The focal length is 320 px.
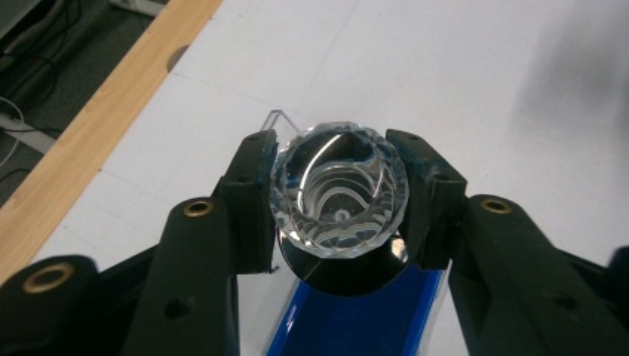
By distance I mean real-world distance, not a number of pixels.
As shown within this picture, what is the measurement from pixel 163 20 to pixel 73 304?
43.0 cm

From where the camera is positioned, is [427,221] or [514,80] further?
[514,80]

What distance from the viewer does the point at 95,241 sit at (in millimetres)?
272

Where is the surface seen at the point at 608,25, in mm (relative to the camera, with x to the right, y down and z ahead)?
(246, -126, 266)

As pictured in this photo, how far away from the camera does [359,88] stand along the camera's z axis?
284 mm

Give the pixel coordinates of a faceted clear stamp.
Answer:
[340,189]

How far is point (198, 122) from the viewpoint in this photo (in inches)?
11.85

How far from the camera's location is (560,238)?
0.694 feet

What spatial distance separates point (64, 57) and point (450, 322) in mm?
1825

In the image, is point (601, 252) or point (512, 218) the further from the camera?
point (601, 252)

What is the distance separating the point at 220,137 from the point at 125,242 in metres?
0.119

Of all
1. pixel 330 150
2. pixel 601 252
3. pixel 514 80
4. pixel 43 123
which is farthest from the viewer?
pixel 43 123

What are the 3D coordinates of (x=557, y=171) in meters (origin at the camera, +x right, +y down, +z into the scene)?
(0.175, -0.005, 0.228)

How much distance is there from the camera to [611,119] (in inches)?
9.27

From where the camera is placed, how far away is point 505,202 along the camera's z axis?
0.078 metres

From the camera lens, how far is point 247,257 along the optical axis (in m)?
0.087

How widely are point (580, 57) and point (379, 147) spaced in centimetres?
26.9

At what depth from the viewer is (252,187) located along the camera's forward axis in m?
0.081
